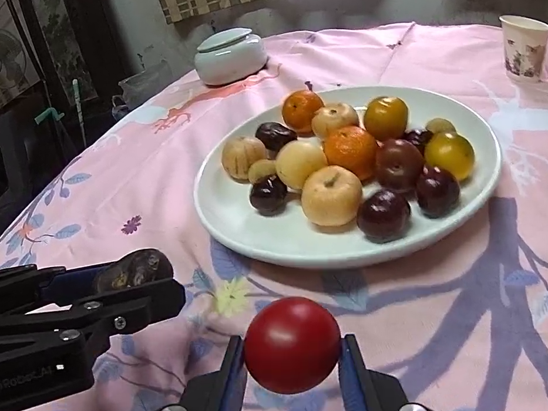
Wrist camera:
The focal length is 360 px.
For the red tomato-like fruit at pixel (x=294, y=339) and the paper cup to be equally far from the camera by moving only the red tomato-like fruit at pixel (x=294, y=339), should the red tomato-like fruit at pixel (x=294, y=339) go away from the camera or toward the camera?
away from the camera
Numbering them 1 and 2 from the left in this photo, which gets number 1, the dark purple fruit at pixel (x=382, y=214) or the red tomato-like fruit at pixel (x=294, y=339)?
the red tomato-like fruit
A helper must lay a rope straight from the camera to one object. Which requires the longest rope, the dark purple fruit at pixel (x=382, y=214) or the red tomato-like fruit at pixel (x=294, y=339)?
the dark purple fruit
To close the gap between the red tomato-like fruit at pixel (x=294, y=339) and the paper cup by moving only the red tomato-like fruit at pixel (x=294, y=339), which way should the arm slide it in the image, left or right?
right
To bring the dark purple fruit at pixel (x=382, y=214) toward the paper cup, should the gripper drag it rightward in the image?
yes
